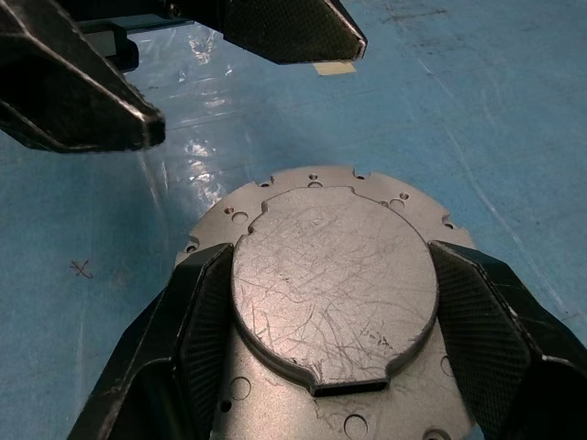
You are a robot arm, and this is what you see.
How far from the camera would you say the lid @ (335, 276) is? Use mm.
Approx. 91 mm.

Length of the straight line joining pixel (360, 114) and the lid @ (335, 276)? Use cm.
Approx. 13.7 cm.

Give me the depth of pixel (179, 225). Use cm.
Approx. 16.1 cm.

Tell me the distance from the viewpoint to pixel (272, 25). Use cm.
Approx. 10.1 cm.

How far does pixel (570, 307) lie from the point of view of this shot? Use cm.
Approx. 13.5 cm.

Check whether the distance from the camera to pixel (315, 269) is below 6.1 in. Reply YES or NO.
YES.

